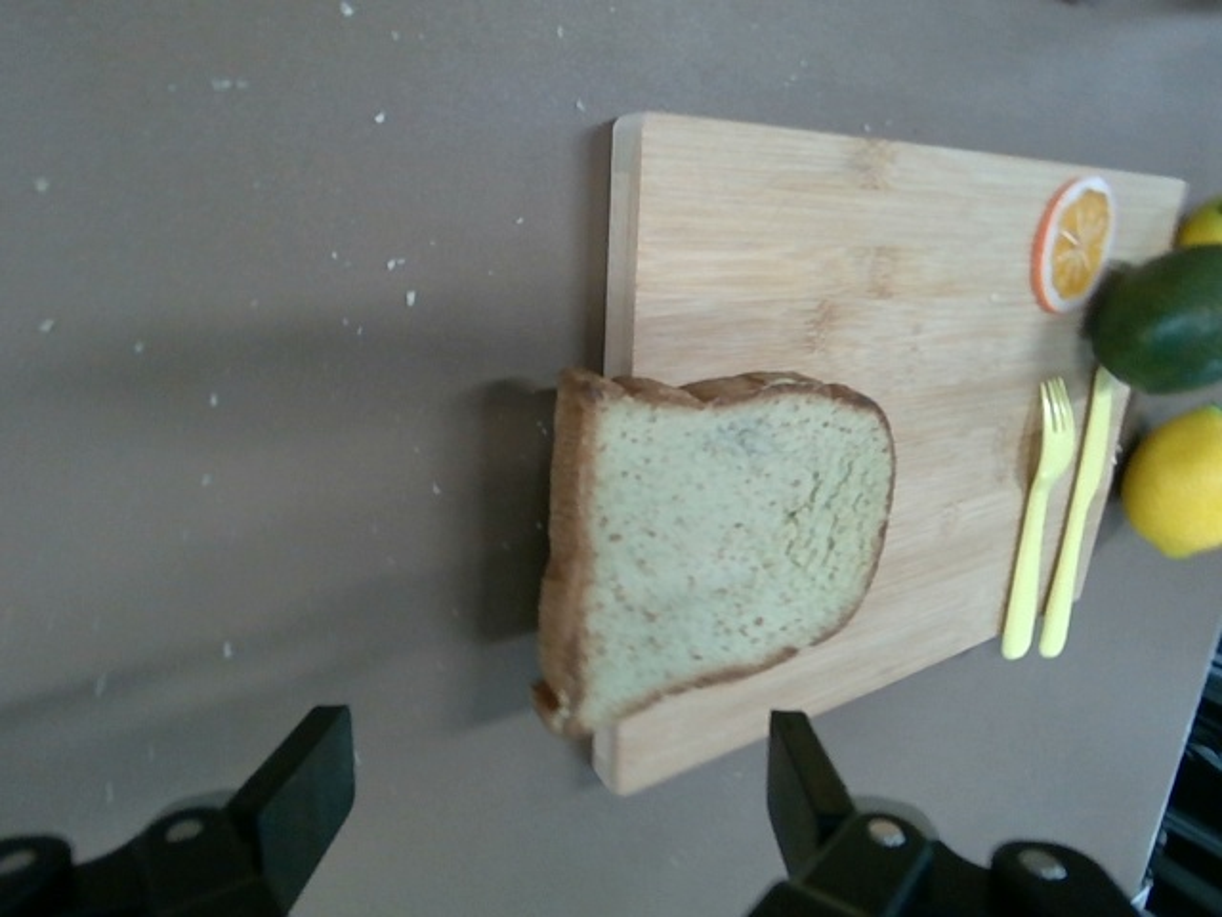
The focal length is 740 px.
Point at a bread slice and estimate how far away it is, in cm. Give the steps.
Location: (722, 505)
Edges: (708, 682), (727, 379)
Size in the image = √((727 − 708)² + (682 − 379)²) = 304 px
True size ≈ 10.6 cm
Distance from the camera = focal length × true size / size in the image = 740 × 10.6 / 304 = 25.8 cm
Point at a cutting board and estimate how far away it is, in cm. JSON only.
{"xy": [863, 262], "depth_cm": 26.7}
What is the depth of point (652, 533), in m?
0.228
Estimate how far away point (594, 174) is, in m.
0.220
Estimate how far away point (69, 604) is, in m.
0.180
